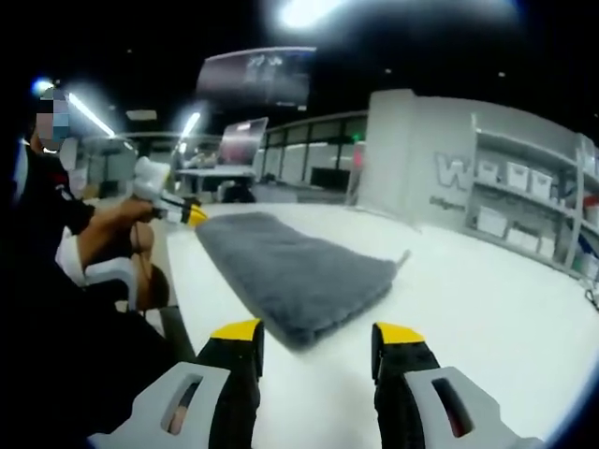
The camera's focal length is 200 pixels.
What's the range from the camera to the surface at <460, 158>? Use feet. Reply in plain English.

The surface at <460, 158> sits 6.6 feet from the camera.

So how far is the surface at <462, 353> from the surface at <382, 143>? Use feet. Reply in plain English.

Measured in 3D, the distance from the surface at <462, 353> to the surface at <382, 143> is 9.7 feet.

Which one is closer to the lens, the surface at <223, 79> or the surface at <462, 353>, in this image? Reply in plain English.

Between the surface at <462, 353> and the surface at <223, 79>, the nearer to the camera turns out to be the surface at <462, 353>.

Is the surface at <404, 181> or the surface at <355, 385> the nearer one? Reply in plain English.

Of the surface at <404, 181> and the surface at <355, 385>, the lower depth value goes to the surface at <355, 385>.

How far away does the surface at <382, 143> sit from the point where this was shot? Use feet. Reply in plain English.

From the viewpoint of this photo, the surface at <382, 143> is 8.5 feet away.

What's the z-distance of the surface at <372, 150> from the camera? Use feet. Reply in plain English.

The depth of the surface at <372, 150> is 8.8 feet.

